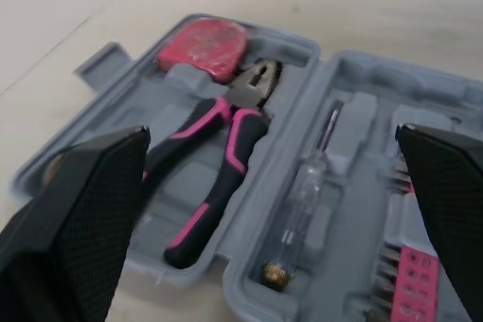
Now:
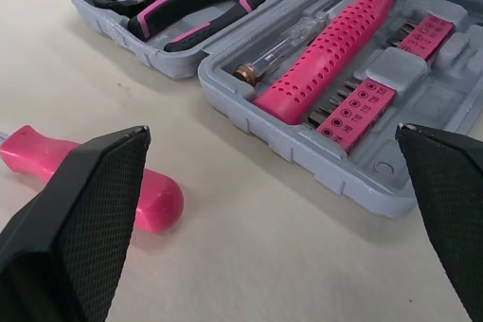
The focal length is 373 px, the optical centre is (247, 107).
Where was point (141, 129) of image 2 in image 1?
on the gripper
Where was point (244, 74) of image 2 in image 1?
[275, 276]
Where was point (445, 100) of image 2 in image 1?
hidden
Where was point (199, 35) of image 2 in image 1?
[201, 226]
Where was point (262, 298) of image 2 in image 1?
out of view
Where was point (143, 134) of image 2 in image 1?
on the gripper
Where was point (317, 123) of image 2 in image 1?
[375, 321]
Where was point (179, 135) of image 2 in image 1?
out of view
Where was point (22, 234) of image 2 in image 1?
on the gripper
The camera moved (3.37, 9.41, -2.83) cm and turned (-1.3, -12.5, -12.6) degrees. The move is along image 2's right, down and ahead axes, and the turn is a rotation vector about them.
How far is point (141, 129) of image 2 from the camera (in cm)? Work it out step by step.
In image 1: it moves with the camera, so can't triangulate
Estimated depth ~ 10.0 cm
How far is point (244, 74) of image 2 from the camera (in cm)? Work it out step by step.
In image 1: (275, 276)
Lens distortion: small
Corrected for the turn = (275, 276) rotated by (1.3, 12.5, 12.6) degrees = (320, 282)
Parallax in y = 282 - 74 = 208 px
Pixels from centre = 282 - 107 = 175 px
Depth = (focal length * move down - pixels from centre * move ahead) / parallax = (373 * 9.41 - 175 * (-2.83)) / 208 = (3509.93 - (-495.25)) / 208 = 4005.18 / 208 = 19.3 cm
